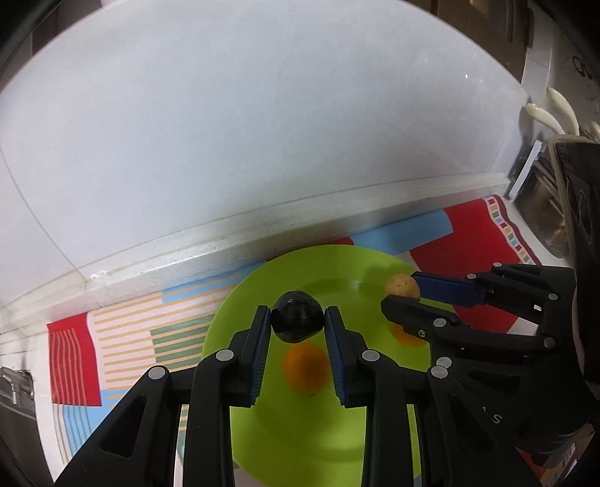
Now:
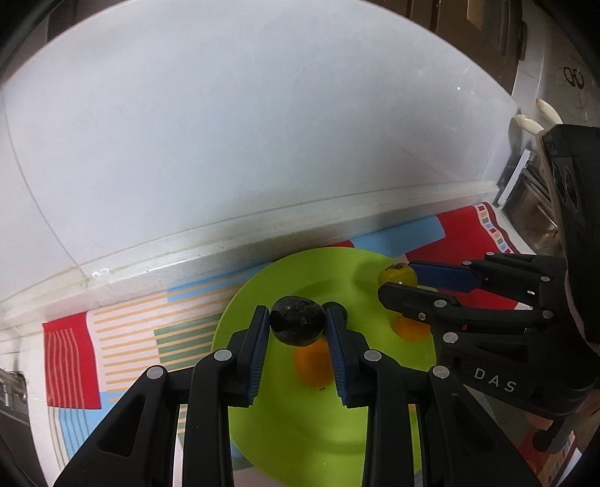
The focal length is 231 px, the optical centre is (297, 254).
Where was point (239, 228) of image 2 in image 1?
[231, 228]
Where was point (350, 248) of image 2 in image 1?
[349, 246]
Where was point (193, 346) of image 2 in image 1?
[186, 347]
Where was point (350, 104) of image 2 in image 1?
[343, 93]
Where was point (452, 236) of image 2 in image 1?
[460, 232]
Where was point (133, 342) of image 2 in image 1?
[131, 342]
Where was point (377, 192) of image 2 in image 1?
[378, 186]
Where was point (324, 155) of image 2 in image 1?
[317, 149]
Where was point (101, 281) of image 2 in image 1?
[99, 283]
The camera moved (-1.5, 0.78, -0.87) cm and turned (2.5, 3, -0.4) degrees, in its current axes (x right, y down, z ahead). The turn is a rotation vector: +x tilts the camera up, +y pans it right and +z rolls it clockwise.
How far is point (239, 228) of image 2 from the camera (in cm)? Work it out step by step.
Match in image 1: (231, 228)
Lens distortion: small
Corrected for the turn = (231, 228) rotated by (-2.5, -3, 0.4) degrees = (218, 237)
Disparity in x = 218 − 239 = -21 px
Pixels from centre = 218 − 297 = -79 px
Depth = (focal length × move right − pixels from centre × move ahead) / disparity = (231 × (-1.5) − (-79) × (-0.87)) / (-21) = (-346.5 − 68.73) / (-21) = -415.23 / (-21) = 19.8 cm
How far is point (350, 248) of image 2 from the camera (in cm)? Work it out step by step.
Match in image 1: (349, 246)
Lens distortion: small
Corrected for the turn = (349, 246) rotated by (-2.5, -3, 0.4) degrees = (336, 256)
Disparity in x = 336 − 350 = -14 px
Pixels from centre = 336 − 297 = 39 px
Depth = (focal length × move right − pixels from centre × move ahead) / disparity = (231 × (-1.5) − 39 × (-0.87)) / (-14) = (-346.5 − (-33.93)) / (-14) = -312.57 / (-14) = 22.3 cm
